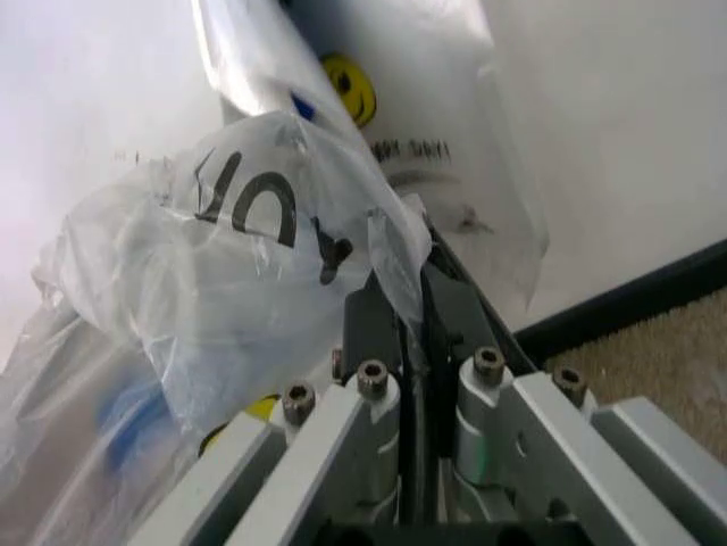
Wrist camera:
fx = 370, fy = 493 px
What depth does the camera see pixel (x=432, y=143) at?
Answer: Around 30.0 cm
How far away from the viewer does pixel (x=568, y=232) sit?
Answer: Around 39.9 cm
Guess how far pixel (x=99, y=287) is from the lens.
Answer: Around 15.1 cm
I'm checking: pixel (x=576, y=130) further than 14 cm from the camera? Return a boolean.
Answer: True
